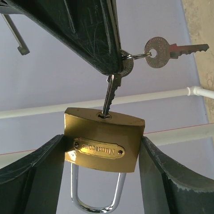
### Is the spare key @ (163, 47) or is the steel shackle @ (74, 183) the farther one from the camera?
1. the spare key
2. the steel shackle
2.

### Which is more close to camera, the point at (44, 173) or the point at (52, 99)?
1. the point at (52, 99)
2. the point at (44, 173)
2.

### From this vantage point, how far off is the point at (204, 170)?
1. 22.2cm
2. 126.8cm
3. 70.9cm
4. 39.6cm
3.

